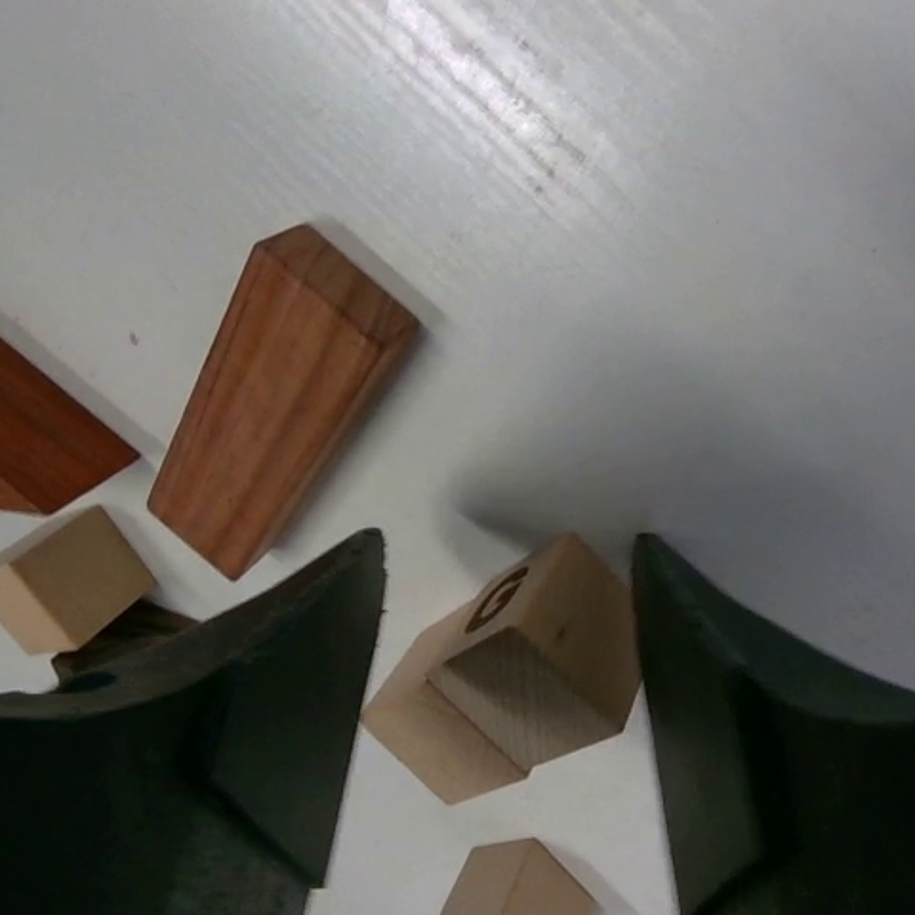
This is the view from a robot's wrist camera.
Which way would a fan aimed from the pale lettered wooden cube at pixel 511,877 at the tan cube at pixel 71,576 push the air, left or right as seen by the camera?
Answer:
left
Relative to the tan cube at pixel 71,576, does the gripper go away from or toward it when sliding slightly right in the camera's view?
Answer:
away from
